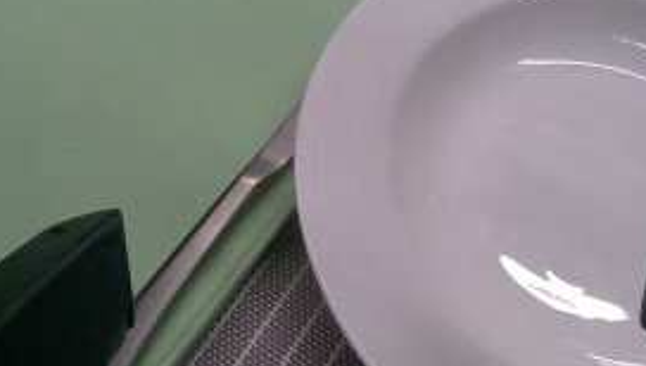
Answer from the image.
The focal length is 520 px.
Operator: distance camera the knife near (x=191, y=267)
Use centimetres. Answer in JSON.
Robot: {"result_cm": 18.6}
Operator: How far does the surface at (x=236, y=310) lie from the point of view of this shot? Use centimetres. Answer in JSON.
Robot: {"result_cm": 17.7}
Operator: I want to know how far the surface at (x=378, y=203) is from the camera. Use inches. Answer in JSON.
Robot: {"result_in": 6.4}
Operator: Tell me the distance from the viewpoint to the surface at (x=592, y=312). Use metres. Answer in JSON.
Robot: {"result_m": 0.162}
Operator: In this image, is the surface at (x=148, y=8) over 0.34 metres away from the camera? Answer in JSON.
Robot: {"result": false}
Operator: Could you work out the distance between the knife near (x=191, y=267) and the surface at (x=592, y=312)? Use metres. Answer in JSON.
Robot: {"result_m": 0.137}
